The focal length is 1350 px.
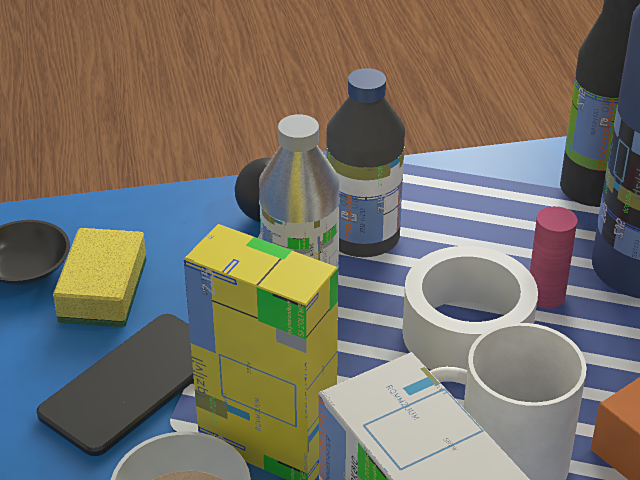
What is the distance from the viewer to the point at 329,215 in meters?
1.023

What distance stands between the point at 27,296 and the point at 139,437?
18.8 cm

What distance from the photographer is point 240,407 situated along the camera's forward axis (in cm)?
92.9

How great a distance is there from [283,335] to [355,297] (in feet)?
0.803

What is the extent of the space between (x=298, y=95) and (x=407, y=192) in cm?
171.0

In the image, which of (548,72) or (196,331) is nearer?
(196,331)

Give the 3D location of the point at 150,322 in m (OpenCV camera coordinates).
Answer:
(-0.134, 0.065, 1.065)

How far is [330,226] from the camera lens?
1.031m

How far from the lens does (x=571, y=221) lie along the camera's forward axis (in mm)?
1047

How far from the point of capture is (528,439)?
0.894 meters

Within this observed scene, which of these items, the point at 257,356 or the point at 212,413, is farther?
the point at 212,413

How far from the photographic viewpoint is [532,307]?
101.9 centimetres

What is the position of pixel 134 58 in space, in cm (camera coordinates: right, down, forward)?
(-41.5, -40.6, 300.7)

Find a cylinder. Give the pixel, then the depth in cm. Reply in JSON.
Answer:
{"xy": [552, 254], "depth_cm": 105.3}

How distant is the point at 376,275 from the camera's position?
112.1cm

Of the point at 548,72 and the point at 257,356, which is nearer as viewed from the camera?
the point at 257,356

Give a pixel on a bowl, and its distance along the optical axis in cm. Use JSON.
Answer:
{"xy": [31, 251], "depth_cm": 114.1}

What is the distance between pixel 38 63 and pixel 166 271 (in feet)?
6.477

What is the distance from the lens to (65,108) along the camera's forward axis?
2854 mm
